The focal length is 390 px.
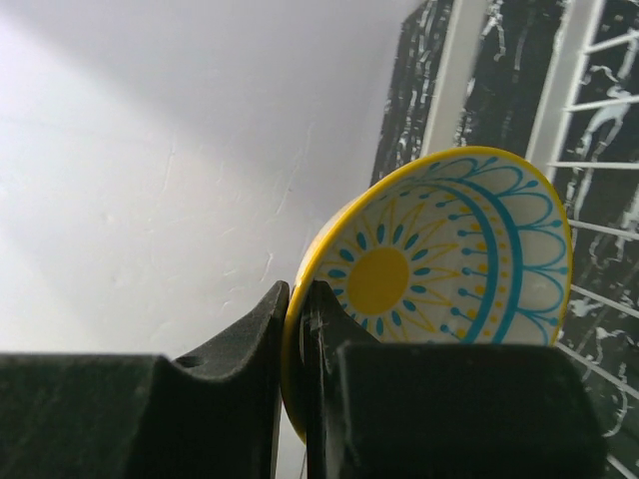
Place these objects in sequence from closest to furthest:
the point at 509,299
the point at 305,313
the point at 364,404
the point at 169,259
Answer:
the point at 364,404
the point at 305,313
the point at 509,299
the point at 169,259

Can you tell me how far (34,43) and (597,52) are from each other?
679 mm

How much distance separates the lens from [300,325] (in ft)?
0.402

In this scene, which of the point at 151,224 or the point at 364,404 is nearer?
the point at 364,404

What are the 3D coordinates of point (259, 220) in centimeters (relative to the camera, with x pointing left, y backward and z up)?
(10.4, -67.2, 3.9)

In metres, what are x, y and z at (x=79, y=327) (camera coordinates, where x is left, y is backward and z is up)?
(0.429, -0.692, -0.151)

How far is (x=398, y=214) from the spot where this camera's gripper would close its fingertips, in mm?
56

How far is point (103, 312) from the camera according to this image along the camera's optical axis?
2.258 feet

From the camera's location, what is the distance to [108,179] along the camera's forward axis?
62.3 centimetres

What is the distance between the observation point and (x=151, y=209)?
645 mm

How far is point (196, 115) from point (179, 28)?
123 millimetres

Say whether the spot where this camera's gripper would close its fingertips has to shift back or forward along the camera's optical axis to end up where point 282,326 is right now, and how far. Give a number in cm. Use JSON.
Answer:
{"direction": "back", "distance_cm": 3.3}

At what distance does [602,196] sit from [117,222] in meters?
0.653

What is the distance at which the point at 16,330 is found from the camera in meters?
0.679

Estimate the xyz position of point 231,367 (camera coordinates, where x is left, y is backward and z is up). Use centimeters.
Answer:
(1.4, -6.2, -2.0)

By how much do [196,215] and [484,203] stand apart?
562 mm

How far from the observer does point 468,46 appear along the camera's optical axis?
176 mm

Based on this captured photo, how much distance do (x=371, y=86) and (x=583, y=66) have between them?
421 millimetres

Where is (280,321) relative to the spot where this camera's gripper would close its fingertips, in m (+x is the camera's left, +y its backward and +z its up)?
(0.004, 0.036, -0.006)

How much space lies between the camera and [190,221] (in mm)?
658

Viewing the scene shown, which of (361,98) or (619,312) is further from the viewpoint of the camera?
(361,98)

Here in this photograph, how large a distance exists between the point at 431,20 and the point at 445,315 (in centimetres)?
43.9

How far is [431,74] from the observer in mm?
462

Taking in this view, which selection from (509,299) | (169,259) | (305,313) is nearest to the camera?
(305,313)

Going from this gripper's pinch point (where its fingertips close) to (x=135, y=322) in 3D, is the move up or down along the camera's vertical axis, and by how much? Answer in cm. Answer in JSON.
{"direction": "down", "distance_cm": 12.6}

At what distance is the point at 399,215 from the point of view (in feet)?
0.561

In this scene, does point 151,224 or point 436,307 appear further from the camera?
point 151,224
